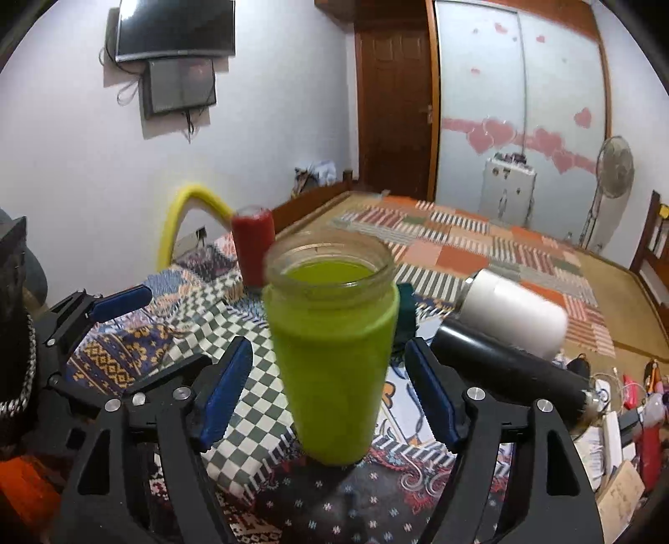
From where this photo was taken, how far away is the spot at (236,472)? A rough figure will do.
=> 16 cm
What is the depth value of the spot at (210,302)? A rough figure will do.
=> 41 cm
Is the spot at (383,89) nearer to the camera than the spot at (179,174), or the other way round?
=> the spot at (179,174)
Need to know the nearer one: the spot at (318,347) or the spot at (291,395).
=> the spot at (318,347)
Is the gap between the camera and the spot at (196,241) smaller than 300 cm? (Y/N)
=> Y
